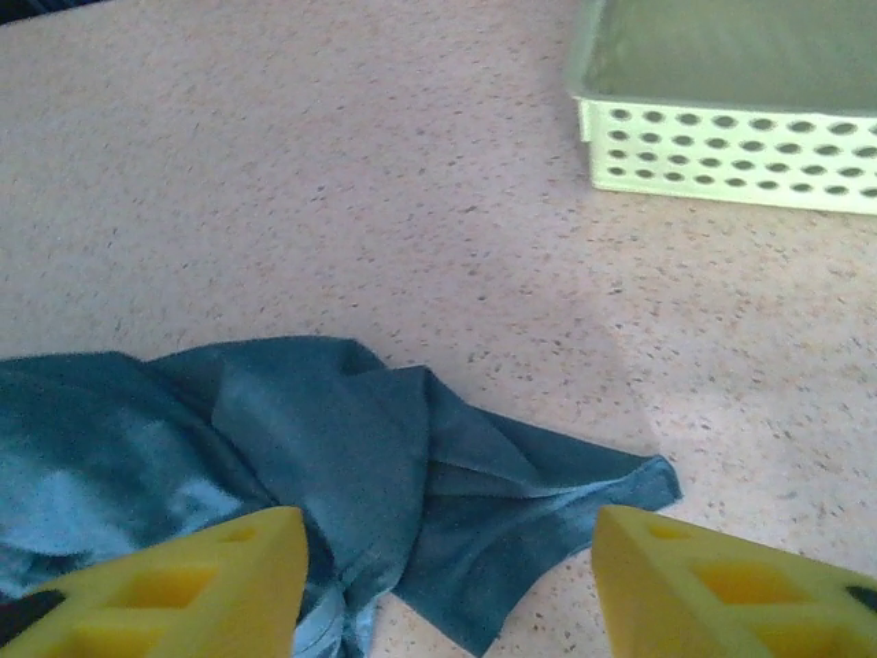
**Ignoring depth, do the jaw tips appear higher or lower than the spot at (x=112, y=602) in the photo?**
Higher

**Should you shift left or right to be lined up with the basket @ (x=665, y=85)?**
Right

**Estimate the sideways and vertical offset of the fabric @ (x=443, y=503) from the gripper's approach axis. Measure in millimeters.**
Left by 1 millimeter, down by 116 millimeters

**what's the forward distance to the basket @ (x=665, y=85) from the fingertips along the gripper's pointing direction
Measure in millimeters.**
292 millimeters

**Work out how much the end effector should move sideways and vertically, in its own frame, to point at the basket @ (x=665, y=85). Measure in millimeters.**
Right by 135 millimeters, up by 65 millimeters

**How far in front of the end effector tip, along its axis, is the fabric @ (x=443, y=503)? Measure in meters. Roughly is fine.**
0.13 meters

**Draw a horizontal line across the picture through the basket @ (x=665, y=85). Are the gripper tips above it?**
No

